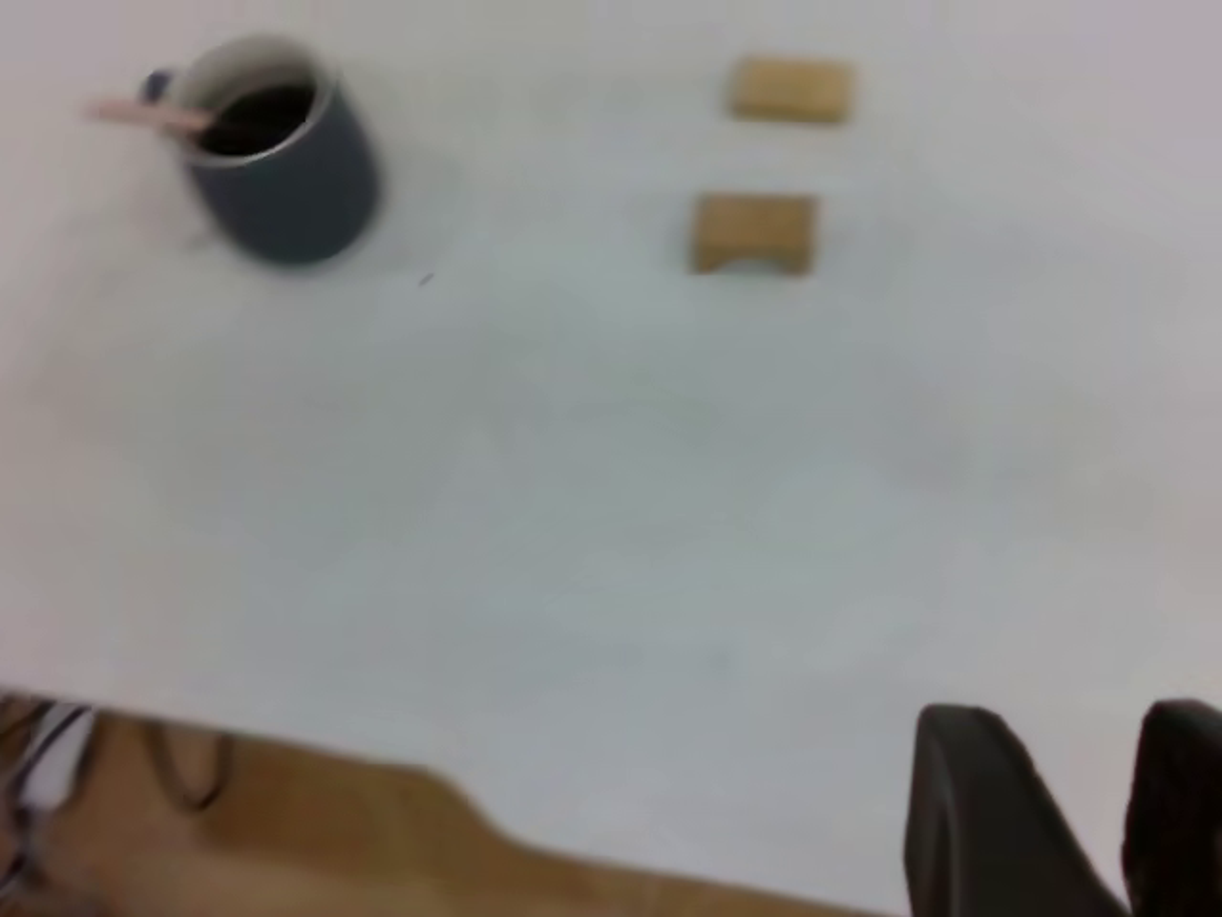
How much does the wooden block seen at column 774, row 90 measure along its longest side? I need it in centimetres. Roughly is fine. Answer: 6
Please work out how wide the wooden block seen at column 774, row 90 is. I need it in centimetres. Roughly is fine. Answer: 3
Set the gripper width for the cup: how wide is it? I need it in centimetres. Roughly is fine. Answer: 8
Tell me the distance between the cup seen at column 291, row 186 and the wooden block seen at column 774, row 90. I need it in centimetres. Roughly is fine. Answer: 25
How far is the cup from me, looking through this camera? I need it in centimetres. Roughly is fine. Answer: 55
